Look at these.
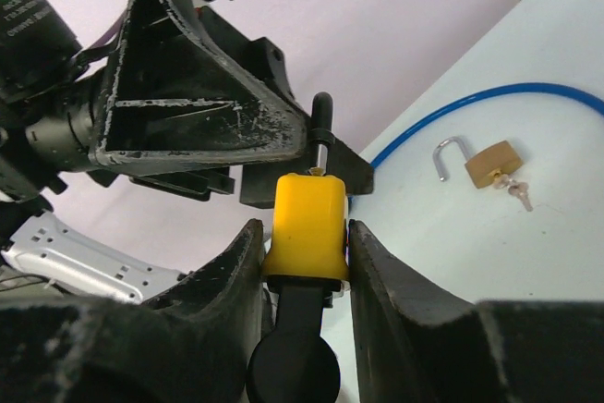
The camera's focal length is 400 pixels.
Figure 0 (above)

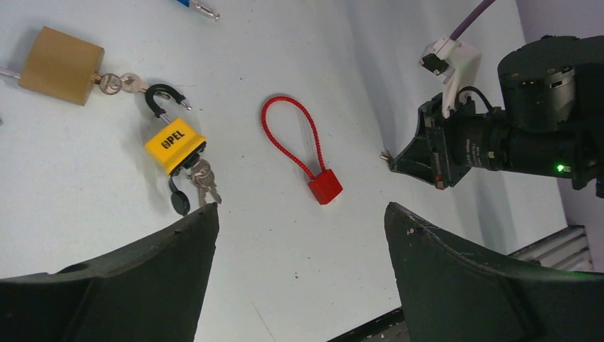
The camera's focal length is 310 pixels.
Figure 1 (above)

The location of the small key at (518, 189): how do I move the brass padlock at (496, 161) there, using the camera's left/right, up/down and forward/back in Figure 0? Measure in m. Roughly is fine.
Right: 0.01 metres, then down: 0.03 metres, then back: 0.03 metres.

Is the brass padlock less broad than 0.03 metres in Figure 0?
No.

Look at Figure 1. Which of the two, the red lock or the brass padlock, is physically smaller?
The red lock.

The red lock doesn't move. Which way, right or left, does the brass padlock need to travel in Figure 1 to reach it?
Right.

